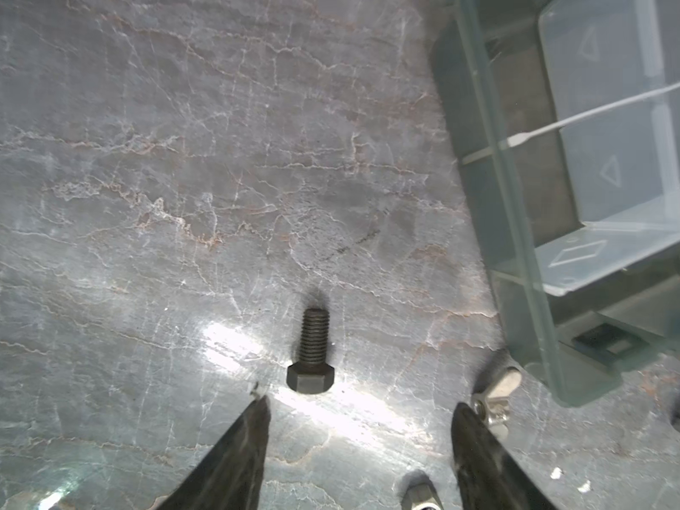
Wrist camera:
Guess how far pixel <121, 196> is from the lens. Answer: about 6.3 inches
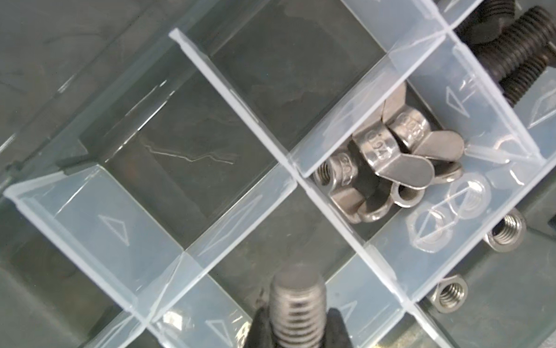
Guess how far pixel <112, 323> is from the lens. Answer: about 6.7 inches
